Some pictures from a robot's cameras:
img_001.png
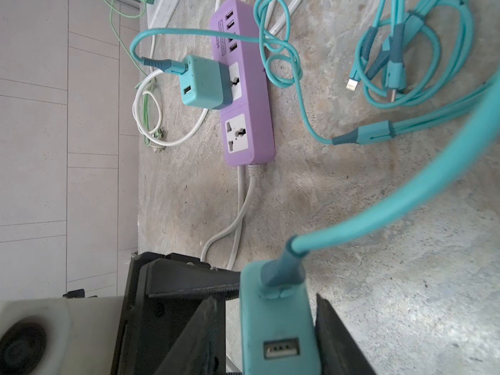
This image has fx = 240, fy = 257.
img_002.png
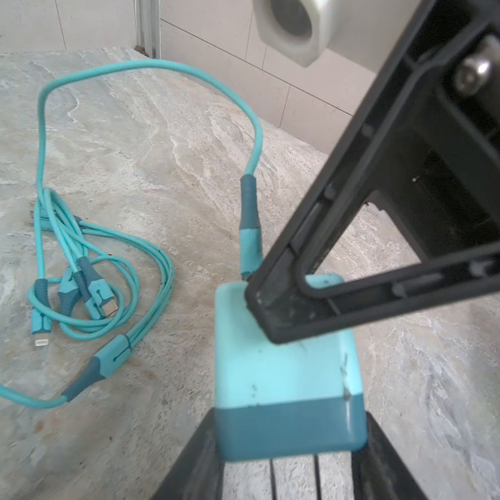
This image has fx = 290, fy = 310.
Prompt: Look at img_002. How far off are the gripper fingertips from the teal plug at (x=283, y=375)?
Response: Around 1.0 inches, I'd say.

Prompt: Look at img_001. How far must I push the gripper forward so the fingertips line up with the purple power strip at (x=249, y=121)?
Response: Something like 7.0 inches.

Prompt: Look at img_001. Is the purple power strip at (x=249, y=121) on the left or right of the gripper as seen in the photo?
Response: Left for the purple power strip at (x=249, y=121).

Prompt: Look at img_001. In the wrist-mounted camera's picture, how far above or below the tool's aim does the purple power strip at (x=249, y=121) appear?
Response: Target offset 0.9 inches up.

